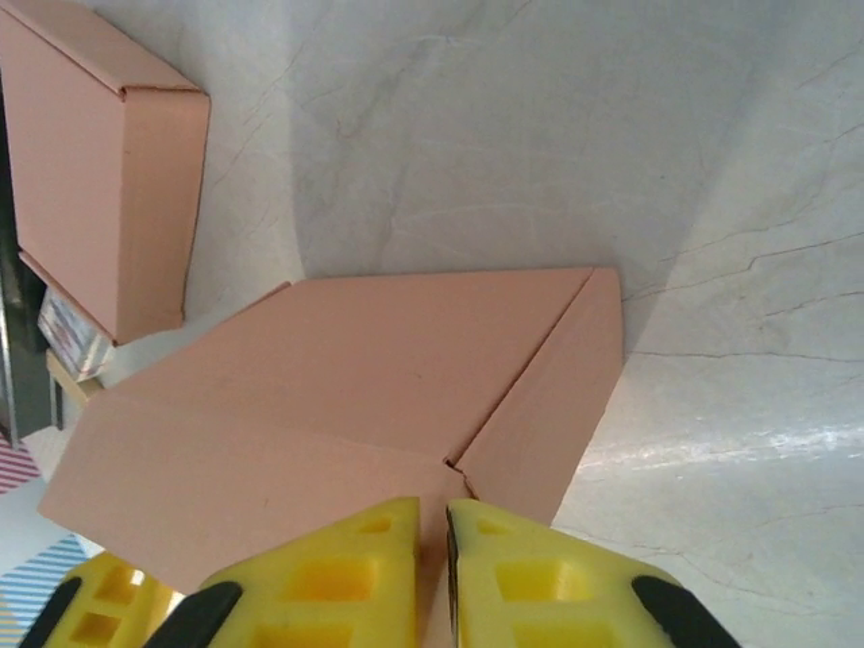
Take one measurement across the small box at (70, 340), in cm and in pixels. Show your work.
Actual size ~ 6.3 cm
Edge pixels: (40, 312), (101, 369)
Size in the image = sqrt((101 - 40)**2 + (369 - 312)**2) = 83 px
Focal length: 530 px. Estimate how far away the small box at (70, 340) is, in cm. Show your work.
Distance from the camera = focal length * actual size / size in the image = 530 * 6.3 / 83 = 40.2 cm
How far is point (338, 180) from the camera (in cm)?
22.7
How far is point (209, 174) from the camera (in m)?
0.273
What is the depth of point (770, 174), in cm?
14.3
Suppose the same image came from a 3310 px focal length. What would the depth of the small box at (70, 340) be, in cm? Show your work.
Distance from the camera = focal length * actual size / size in the image = 3310 * 6.3 / 83 = 251.2 cm
